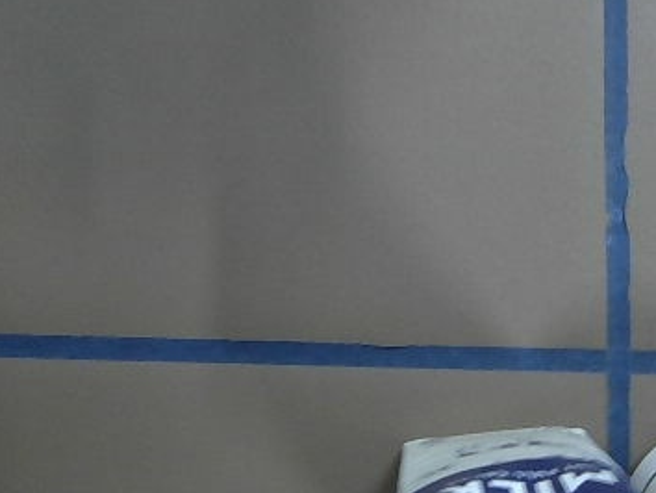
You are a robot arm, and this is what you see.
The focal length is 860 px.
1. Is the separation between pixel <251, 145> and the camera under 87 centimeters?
yes
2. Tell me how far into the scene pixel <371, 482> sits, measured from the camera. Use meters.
0.358 meters.
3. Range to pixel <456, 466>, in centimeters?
Roughly 30.7 centimeters.
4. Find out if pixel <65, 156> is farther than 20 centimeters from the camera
yes
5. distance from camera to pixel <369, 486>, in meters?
Pixel <369, 486> sits about 0.358 meters away.
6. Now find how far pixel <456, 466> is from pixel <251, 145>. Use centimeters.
That's roughly 15.9 centimeters.
